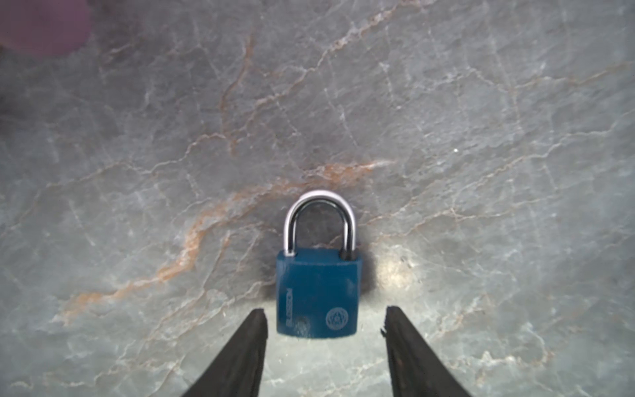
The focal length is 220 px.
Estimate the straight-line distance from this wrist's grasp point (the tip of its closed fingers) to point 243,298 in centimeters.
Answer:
4.2

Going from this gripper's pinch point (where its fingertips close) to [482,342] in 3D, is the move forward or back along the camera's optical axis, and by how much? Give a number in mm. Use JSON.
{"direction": "forward", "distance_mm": 24}

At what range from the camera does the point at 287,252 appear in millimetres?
99

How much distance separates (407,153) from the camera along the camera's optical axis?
0.099m

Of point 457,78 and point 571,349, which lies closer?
point 457,78

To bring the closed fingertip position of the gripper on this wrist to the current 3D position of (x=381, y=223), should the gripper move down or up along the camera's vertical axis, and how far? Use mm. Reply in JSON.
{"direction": "up", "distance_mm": 39}

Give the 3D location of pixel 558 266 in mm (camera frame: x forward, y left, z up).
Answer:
(110, -117, -33)

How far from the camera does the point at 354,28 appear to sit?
0.089 m

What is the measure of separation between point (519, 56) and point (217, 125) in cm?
12.9

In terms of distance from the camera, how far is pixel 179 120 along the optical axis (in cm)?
9.6

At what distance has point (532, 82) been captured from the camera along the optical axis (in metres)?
0.094

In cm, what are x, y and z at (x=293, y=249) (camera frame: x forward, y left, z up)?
(10.0, 1.3, -2.3)

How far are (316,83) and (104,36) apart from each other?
87 millimetres

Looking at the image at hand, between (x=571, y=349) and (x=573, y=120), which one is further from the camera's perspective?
(x=571, y=349)

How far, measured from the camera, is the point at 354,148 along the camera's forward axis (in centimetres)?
9.8

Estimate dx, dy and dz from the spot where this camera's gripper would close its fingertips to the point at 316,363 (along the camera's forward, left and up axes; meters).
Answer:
(0.025, 0.002, -0.033)

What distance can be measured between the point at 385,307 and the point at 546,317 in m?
0.084

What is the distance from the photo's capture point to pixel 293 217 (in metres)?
0.100

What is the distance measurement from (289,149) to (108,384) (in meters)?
0.156

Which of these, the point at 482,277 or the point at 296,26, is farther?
the point at 482,277

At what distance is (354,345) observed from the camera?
4.63 inches

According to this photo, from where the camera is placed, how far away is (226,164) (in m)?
0.099

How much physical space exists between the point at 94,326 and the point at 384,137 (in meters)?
0.169

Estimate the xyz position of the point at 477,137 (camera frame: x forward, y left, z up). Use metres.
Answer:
(0.098, -0.068, 0.024)

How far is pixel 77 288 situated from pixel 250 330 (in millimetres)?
101
